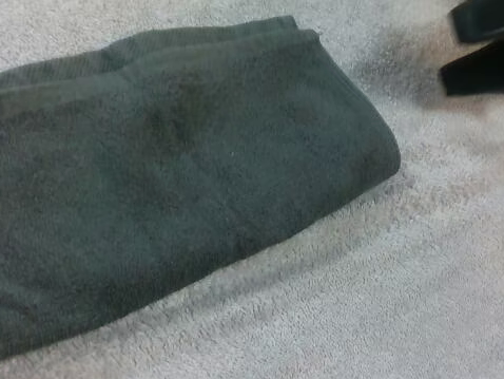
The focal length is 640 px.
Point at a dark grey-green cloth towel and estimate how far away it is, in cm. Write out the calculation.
Position in the image: (141, 163)
Opposite edges: (121, 41), (193, 281)
Size in pixels = sqrt((193 - 121)**2 + (281 - 41)**2) = 251 px
Actual size ~ 15.0 cm
Depth = focal length * actual size / size in pixels = 640 * 15.0 / 251 = 38.2 cm
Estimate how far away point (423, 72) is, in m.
0.516
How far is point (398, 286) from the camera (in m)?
0.431
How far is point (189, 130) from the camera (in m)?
0.385
